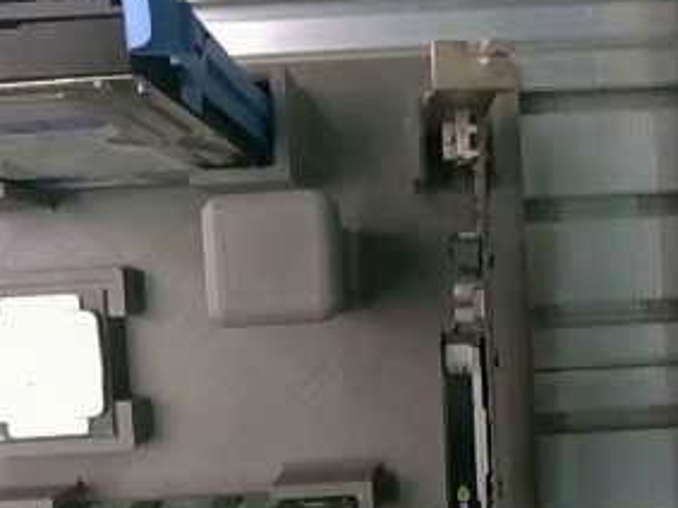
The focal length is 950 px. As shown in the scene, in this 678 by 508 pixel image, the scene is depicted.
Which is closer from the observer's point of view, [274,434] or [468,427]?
[468,427]

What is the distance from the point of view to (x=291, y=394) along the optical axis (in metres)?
0.350

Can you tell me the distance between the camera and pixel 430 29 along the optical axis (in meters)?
0.354

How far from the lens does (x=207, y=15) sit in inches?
14.36

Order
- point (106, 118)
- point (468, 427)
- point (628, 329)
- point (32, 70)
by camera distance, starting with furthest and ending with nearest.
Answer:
point (628, 329), point (468, 427), point (106, 118), point (32, 70)

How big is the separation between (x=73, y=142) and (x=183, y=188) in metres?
0.091

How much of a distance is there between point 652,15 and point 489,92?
0.148 m

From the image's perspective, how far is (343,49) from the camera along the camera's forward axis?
358mm

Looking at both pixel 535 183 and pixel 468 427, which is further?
pixel 535 183

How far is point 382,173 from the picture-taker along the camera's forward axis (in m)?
0.350

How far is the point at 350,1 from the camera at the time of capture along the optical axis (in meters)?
0.358

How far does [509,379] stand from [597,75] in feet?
0.385

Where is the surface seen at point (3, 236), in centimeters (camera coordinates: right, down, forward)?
(-12.1, -0.6, 36.2)

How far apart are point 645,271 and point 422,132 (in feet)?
0.340

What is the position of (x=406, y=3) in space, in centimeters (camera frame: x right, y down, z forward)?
(2.5, -9.2, 35.5)

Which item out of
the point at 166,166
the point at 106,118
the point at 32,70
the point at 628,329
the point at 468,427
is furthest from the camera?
the point at 628,329

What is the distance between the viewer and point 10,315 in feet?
1.138

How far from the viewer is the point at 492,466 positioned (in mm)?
267

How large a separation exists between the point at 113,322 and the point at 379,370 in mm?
97

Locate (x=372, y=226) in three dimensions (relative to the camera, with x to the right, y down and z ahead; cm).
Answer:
(1.3, -1.0, 34.9)

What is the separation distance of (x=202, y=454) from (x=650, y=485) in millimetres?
167

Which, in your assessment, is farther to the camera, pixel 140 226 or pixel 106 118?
pixel 140 226

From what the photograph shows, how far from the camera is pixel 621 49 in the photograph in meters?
0.345
